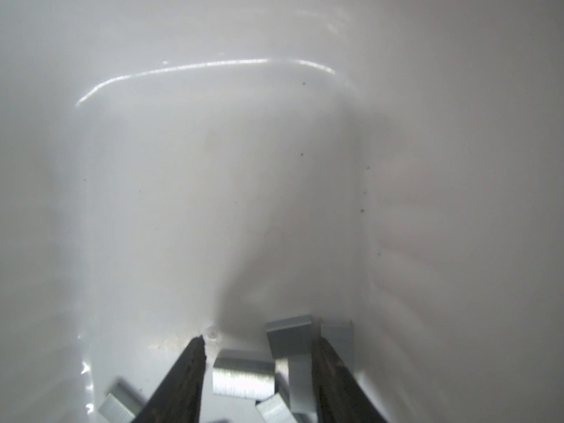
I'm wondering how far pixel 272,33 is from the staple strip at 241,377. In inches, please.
About 5.2 inches.
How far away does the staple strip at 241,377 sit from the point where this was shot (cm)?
About 10.2 centimeters.
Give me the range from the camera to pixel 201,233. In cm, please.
About 10.0 centimeters.
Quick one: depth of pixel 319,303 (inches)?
About 4.0 inches.
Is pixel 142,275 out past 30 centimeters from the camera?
No.
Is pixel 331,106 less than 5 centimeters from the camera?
No.
